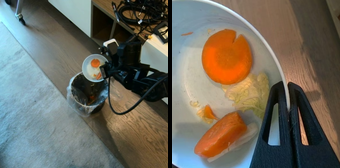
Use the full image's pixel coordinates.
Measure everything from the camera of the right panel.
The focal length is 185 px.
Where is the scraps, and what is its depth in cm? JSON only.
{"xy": [226, 57], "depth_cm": 13.8}
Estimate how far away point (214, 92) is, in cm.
15.7
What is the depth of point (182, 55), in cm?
15.1
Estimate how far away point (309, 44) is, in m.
0.567
